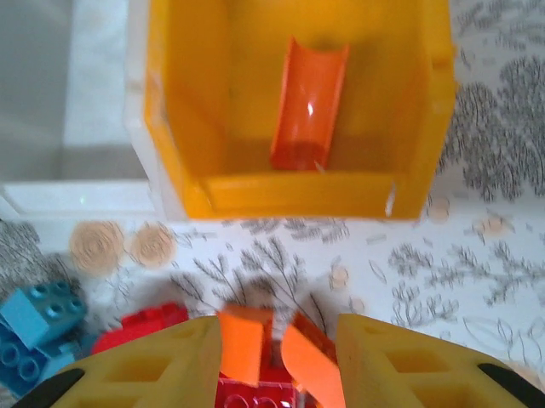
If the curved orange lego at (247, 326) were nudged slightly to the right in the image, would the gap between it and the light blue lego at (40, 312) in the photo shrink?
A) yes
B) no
B) no
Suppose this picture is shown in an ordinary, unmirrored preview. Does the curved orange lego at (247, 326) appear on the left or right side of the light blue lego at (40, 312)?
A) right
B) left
A) right
